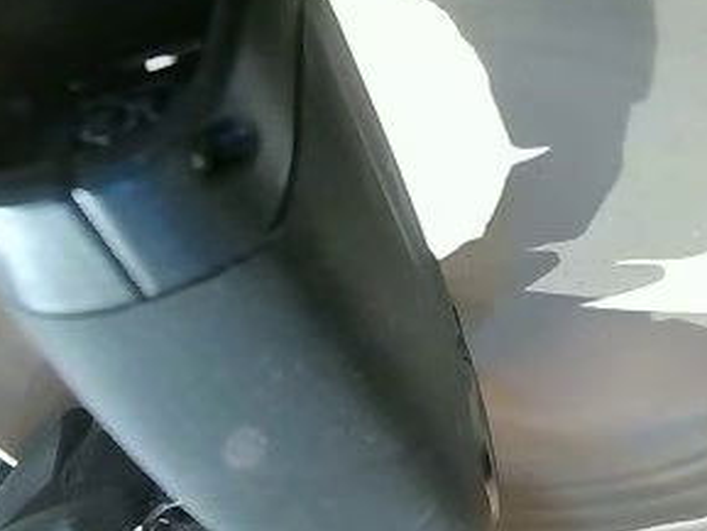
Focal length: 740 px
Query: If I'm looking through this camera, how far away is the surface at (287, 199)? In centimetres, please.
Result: 5.5 centimetres
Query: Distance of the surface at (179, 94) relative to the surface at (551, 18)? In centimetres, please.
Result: 6.7 centimetres
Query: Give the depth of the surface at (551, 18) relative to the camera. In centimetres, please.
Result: 10.0 centimetres
